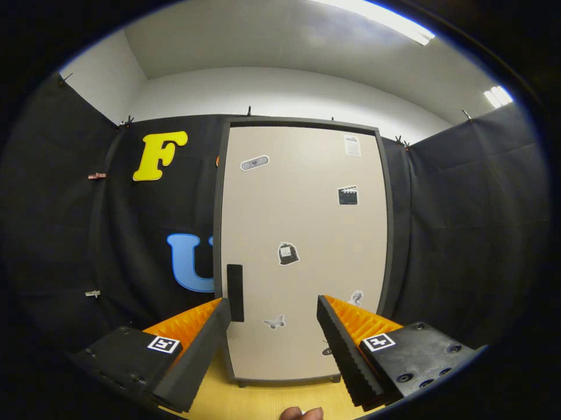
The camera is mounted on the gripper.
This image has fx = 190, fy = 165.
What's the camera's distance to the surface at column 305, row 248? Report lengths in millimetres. 352
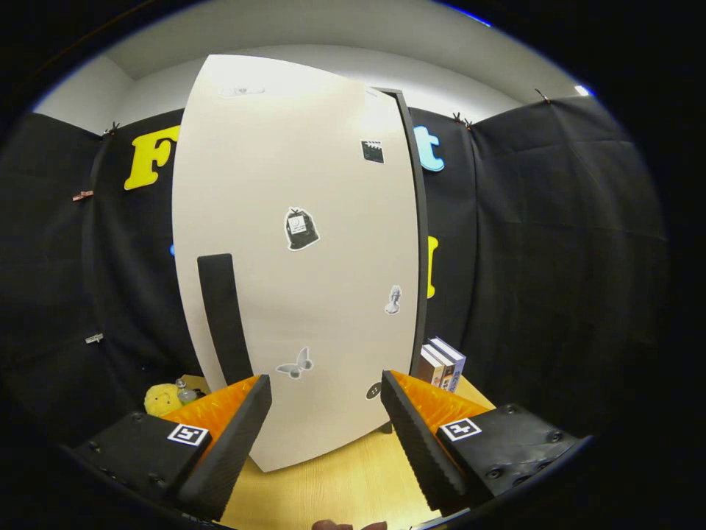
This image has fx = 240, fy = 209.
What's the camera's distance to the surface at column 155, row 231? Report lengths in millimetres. 608
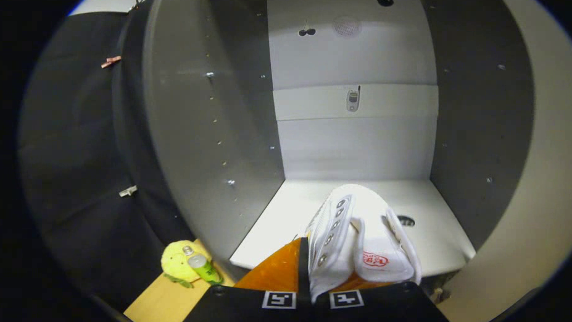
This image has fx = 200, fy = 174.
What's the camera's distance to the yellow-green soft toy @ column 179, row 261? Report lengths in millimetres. 438
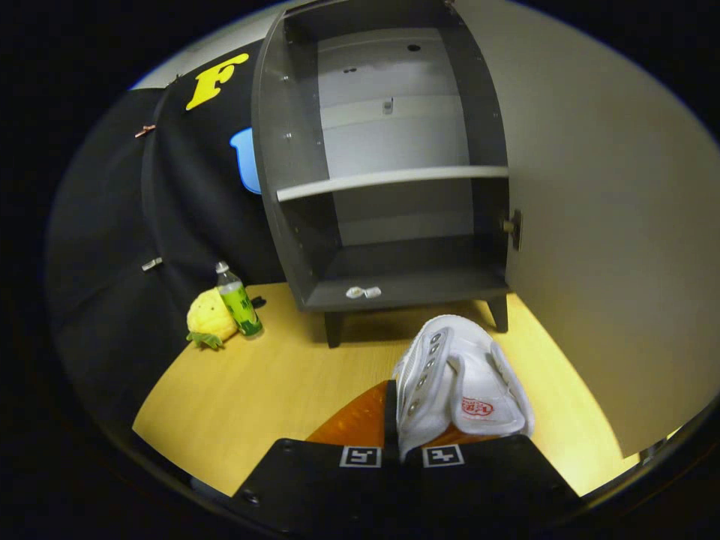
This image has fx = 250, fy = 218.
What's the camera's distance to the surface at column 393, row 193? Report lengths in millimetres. 523
